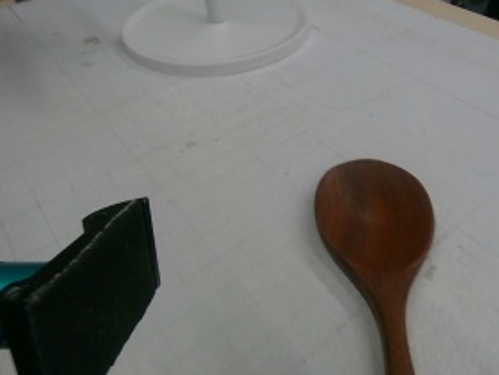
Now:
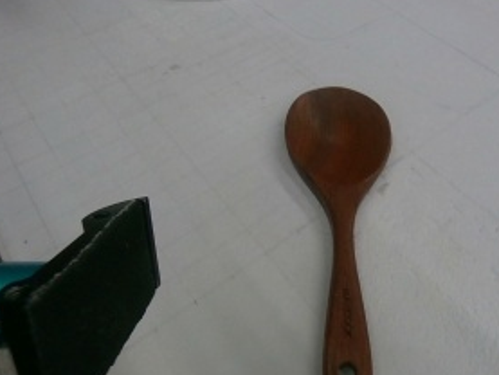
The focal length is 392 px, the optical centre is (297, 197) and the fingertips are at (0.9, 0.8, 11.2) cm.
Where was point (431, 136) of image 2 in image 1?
[475, 207]
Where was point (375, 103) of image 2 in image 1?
[410, 175]
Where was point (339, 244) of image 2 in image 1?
[391, 347]
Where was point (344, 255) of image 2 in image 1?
[399, 361]
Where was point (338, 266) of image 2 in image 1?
out of view
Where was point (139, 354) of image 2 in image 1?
out of view
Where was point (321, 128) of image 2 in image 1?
[354, 206]
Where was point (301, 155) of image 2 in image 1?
[335, 238]
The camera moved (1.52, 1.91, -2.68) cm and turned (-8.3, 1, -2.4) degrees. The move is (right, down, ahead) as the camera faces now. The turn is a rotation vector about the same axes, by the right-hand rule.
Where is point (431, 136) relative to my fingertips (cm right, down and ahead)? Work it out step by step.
Same point in image 1: (475, 207)
Lens distortion: small
Without the rotation = (475, 207) rotated by (8.3, -1, 2.4) degrees = (468, 157)
Parallax in x = 468 - 431 = 37 px
Pixels from centre = 468 - 297 = 171 px
Depth = (focal length × move right - pixels from centre × move ahead) / parallax = (392 × 1.52 - 171 × (-2.68)) / 37 = (595.84 - (-458.28)) / 37 = 1054.12 / 37 = 28.5 cm
Right of the camera = (x - centre x) × depth / focal length = (431 - 297) × 28.5 / 392 = 9.7 cm
Down from the camera = (y - centre y) × depth / focal length = (136 - 197) × 28.5 / 392 = -4.4 cm
Offset = (right, down, depth) - fingertips = (9.7, -4.4, 28.5) - (0.9, 0.8, 11.2) = (8.8, -5.2, 17.3) cm
If I closed now, would that point be between the fingertips? no
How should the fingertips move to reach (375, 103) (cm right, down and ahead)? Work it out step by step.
Same point in image 1: (410, 175)
Lens distortion: small
Without the rotation = (410, 175) rotated by (8.3, -1, 2.4) degrees = (407, 122)
Parallax in x = 407 - 375 = 32 px
Pixels from centre = 407 - 297 = 110 px
Depth = (focal length × move right - pixels from centre × move ahead) / parallax = (392 × 1.52 - 110 × (-2.68)) / 32 = (595.84 - (-294.8)) / 32 = 890.64 / 32 = 27.8 cm
Right of the camera = (x - centre x) × depth / focal length = (375 - 297) × 27.8 / 392 = 5.5 cm
Down from the camera = (y - centre y) × depth / focal length = (103 - 197) × 27.8 / 392 = -6.7 cm
Offset = (right, down, depth) - fingertips = (5.5, -6.7, 27.8) - (0.9, 0.8, 11.2) = (4.6, -7.5, 16.6) cm
If I closed now, would that point be between the fingertips? no
